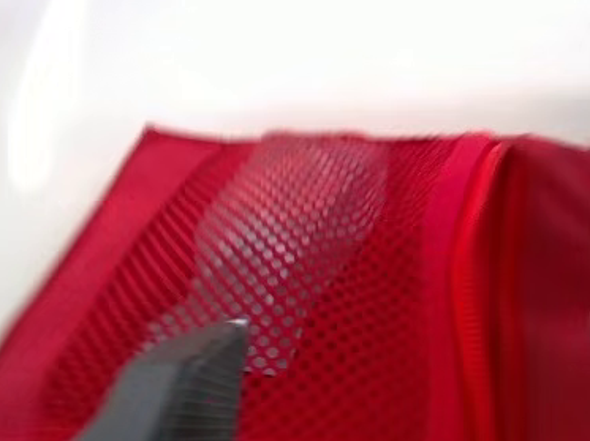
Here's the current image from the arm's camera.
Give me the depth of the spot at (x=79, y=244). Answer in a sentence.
It's 8.9 in away.
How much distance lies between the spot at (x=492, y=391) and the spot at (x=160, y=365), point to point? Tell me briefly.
Best guess: 4.0 in.
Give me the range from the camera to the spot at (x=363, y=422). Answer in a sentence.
Its depth is about 6.0 in.
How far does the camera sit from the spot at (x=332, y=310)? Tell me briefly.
7.0 in.
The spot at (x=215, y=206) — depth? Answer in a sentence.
It's about 8.7 in away.
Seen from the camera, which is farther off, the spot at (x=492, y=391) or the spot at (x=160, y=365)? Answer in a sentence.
The spot at (x=492, y=391) is further.
